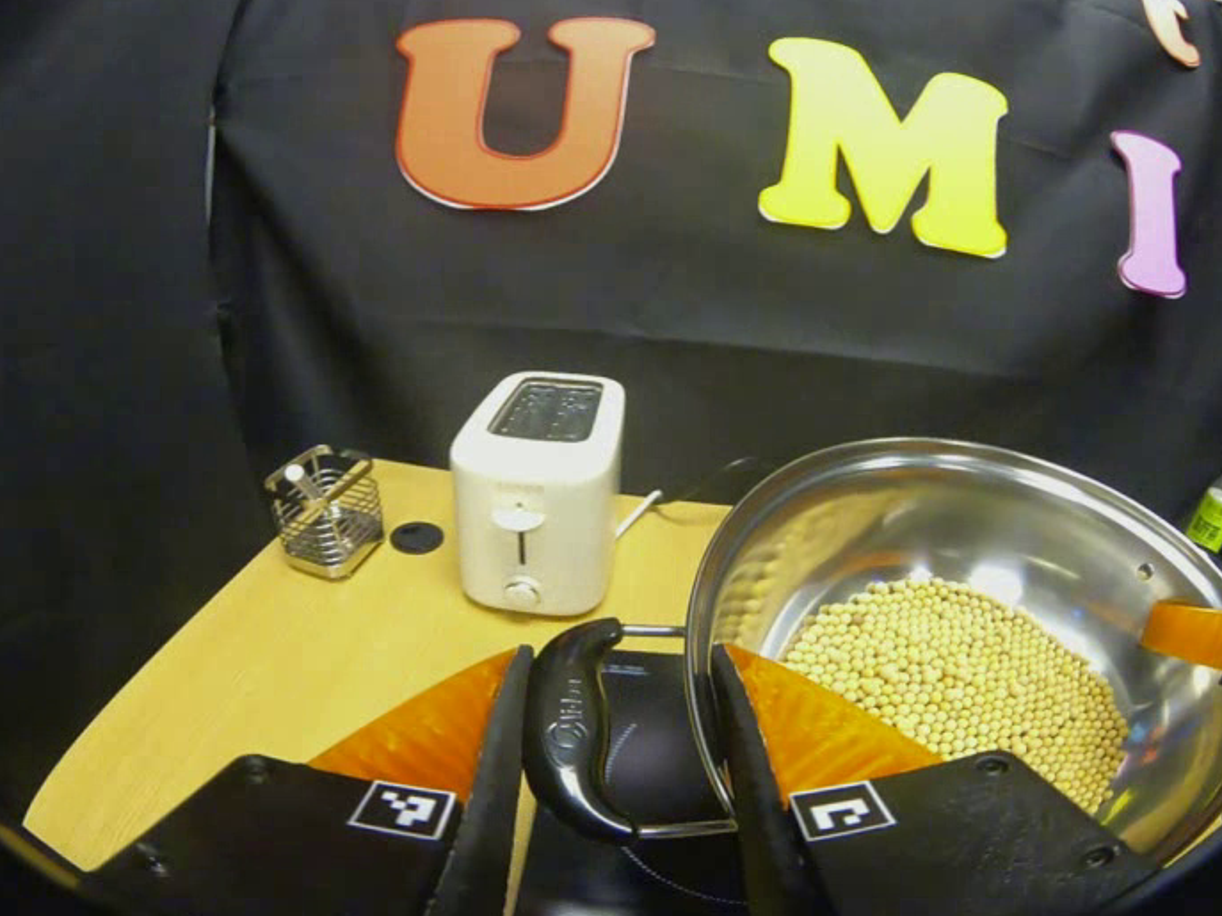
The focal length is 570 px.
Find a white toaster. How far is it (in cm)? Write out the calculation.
Location: (513, 477)
Edges: (453, 487), (615, 498)
Size in the image = √((615 − 453)² + (498 − 487)²) = 162 px
Real size ≈ 10.8 cm
Depth = focal length × real size / size in the image = 570 × 10.8 / 162 = 38.0 cm
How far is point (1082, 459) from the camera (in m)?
0.673
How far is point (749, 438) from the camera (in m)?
0.749
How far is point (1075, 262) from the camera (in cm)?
59.8
